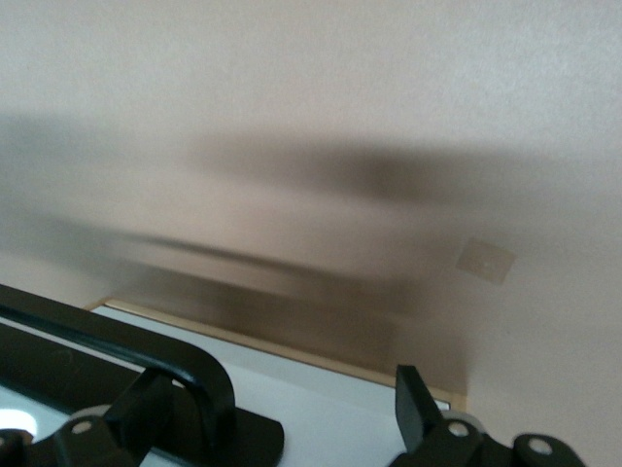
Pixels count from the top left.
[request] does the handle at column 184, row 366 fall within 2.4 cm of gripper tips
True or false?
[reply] False
